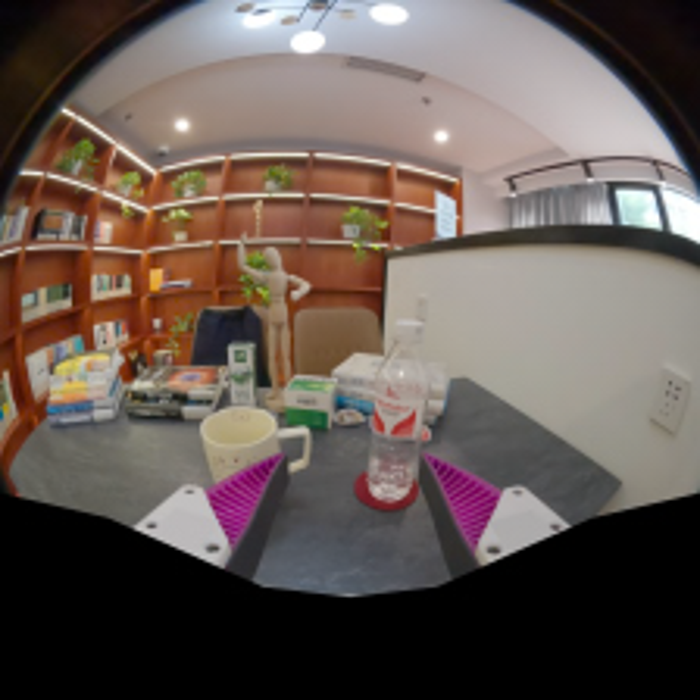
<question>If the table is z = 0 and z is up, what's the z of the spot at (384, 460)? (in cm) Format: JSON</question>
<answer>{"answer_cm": 7.0}</answer>
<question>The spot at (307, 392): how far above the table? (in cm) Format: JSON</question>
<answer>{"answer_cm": 7.1}</answer>
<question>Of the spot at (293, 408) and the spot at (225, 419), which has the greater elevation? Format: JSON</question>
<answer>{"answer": "spot at (225, 419)"}</answer>
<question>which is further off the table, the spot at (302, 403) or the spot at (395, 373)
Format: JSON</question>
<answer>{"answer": "spot at (395, 373)"}</answer>
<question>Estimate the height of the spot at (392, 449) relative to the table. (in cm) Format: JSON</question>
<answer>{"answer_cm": 8.7}</answer>
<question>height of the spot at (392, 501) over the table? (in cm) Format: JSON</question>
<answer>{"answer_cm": 0.0}</answer>
